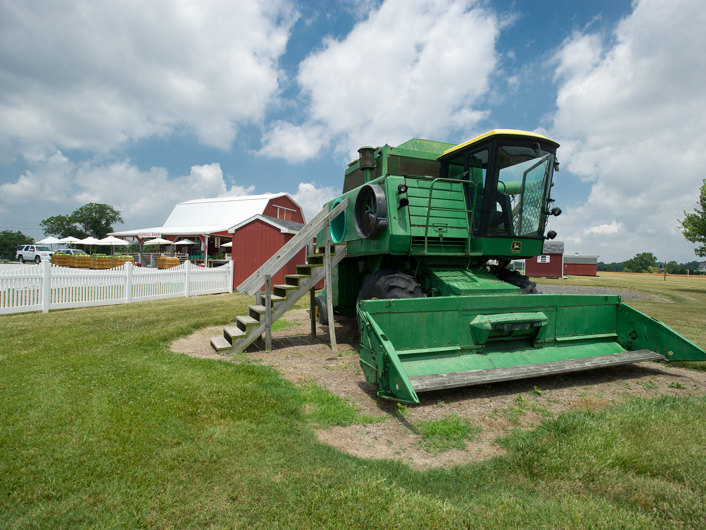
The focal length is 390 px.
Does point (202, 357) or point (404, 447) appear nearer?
point (404, 447)

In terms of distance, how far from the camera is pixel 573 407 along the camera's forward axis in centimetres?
381

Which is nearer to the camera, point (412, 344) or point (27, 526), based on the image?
point (27, 526)

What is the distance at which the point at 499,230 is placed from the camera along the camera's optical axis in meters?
5.70

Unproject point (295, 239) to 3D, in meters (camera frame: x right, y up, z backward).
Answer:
(-0.94, 0.42, -6.37)

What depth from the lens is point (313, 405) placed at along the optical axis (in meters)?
3.86

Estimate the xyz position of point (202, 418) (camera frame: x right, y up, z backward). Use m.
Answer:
(-1.30, -1.32, -3.33)

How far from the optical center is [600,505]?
2.16 meters

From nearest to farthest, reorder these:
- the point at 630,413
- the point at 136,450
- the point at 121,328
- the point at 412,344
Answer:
the point at 136,450
the point at 630,413
the point at 412,344
the point at 121,328

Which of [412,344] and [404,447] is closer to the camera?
[404,447]

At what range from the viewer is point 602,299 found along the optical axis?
17.2 ft

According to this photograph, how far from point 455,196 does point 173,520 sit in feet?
16.6

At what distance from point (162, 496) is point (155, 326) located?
19.8 ft

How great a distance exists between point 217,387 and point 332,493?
7.35ft

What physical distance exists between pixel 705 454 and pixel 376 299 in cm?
283

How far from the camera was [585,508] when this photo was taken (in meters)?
2.13

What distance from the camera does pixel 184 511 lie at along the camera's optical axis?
7.04 ft

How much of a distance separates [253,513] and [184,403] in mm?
1786

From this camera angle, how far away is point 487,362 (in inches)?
170

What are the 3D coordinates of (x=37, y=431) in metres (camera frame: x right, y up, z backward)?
(-2.44, -1.28, -2.97)

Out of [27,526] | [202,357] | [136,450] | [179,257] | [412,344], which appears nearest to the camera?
[27,526]

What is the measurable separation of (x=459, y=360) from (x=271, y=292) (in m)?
3.26

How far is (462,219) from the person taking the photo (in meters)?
5.71
